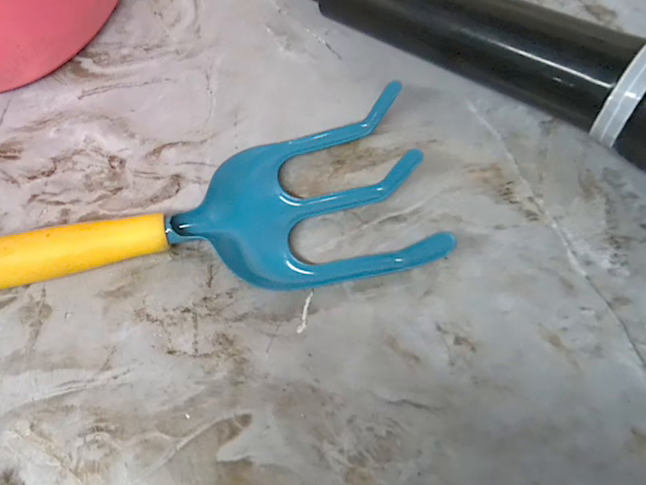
**Quick one: depth of point (x=426, y=232)?
A. 28.0 centimeters B. 56.0 centimeters**
A

**I want to know how far point (x=163, y=393) is from point (x=199, y=151).
A. 24.5 centimeters B. 11.7 centimeters C. 51.1 centimeters**
B

**Is point (x=199, y=151) in excess of 18 centimeters from the lens?
A. Yes B. No**
A

**Could you figure out which of point (x=163, y=393) and point (x=485, y=23) is farther away?
A. point (x=485, y=23) B. point (x=163, y=393)**
A

**Roughly how far is point (x=56, y=189) from point (x=193, y=218) in the actual scene?
A. 35.0 centimeters B. 17.2 centimeters C. 71.1 centimeters D. 8.5 centimeters**
D

**Camera distance of point (x=56, y=189)?
A. 55.0 centimeters B. 29.6 centimeters**
B

**How far is point (x=193, y=218) from where the picture was taken?
A. 53.6 centimeters B. 105.2 centimeters C. 27.3 centimeters**
C

